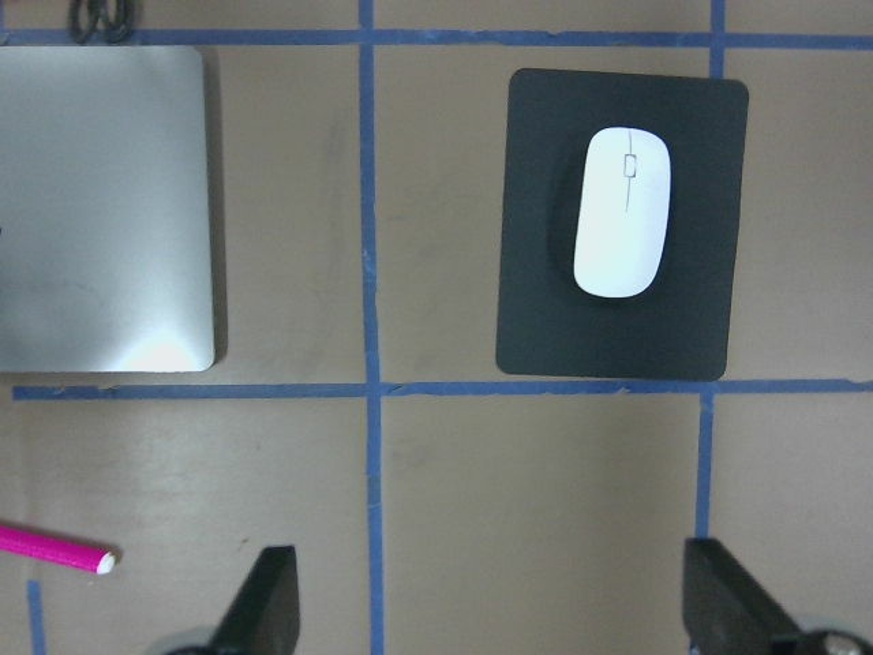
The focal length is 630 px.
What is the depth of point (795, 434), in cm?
45.8
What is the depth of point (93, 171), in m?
0.419
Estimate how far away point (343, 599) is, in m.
0.460
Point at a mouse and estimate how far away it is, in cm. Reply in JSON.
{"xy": [625, 178], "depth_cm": 41.6}
